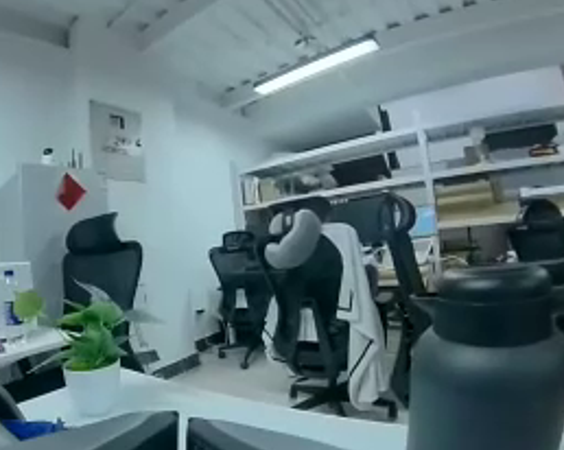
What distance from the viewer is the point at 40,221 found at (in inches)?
52.22

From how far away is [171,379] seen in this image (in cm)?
230.8

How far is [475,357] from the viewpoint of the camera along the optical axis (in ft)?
0.730

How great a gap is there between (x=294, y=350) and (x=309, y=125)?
120.95 inches

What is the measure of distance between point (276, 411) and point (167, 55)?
10.280 ft

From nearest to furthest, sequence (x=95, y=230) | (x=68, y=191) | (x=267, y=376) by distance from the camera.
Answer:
(x=95, y=230), (x=68, y=191), (x=267, y=376)

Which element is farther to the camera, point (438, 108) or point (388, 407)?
point (438, 108)

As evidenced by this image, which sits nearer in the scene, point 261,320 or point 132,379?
point 132,379

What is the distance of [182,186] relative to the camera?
285.8cm

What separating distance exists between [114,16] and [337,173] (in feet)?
9.613

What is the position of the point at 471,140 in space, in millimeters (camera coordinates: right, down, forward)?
(1716, -759, 2918)

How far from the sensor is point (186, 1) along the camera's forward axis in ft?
7.092

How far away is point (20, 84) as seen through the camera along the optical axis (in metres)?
1.686

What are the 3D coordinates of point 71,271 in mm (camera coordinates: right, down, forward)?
(-987, 214, 1335)

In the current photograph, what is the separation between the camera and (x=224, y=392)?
204.3 centimetres

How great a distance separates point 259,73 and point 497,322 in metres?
3.686

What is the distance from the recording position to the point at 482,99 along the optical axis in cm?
348.6

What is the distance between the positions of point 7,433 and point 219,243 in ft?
9.845

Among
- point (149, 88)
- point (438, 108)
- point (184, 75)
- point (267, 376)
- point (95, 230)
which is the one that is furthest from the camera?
point (438, 108)

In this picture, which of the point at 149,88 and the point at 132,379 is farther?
the point at 149,88

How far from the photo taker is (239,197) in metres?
3.524

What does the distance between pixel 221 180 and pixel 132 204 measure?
125.9cm

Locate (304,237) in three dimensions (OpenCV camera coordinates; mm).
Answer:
(96, 49, 1387)
